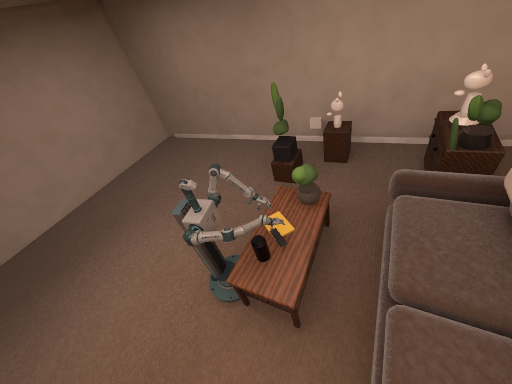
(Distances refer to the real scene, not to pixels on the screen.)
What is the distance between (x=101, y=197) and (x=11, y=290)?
1900mm

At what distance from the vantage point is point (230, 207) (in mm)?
3390

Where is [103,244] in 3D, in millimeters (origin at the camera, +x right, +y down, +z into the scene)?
(-2354, 811, 3425)

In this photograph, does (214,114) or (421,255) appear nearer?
(421,255)

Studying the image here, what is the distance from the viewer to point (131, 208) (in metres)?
3.973

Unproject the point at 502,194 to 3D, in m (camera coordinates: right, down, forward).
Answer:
(1.867, 0.019, 1.680)

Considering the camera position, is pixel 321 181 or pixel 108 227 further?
pixel 108 227

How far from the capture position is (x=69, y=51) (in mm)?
4015

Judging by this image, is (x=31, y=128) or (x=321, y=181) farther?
(x=31, y=128)

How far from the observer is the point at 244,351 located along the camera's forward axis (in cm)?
194.9

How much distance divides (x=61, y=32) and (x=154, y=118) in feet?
7.115

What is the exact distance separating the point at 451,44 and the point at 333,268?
2996mm

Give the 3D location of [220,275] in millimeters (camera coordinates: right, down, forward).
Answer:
(-377, 887, 2356)

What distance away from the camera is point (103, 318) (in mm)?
2495

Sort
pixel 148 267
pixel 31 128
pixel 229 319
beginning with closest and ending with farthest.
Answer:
1. pixel 229 319
2. pixel 148 267
3. pixel 31 128

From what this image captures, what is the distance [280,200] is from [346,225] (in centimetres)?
89.2

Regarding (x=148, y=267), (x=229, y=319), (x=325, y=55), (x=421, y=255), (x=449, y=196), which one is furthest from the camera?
(x=325, y=55)

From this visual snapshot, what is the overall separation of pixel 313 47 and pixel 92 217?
468.9 centimetres

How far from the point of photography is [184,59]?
4327 millimetres

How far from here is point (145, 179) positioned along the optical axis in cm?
464.3

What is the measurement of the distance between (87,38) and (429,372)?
640.1 cm

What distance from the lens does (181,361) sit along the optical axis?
2.003 meters

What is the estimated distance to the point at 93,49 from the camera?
170.54 inches
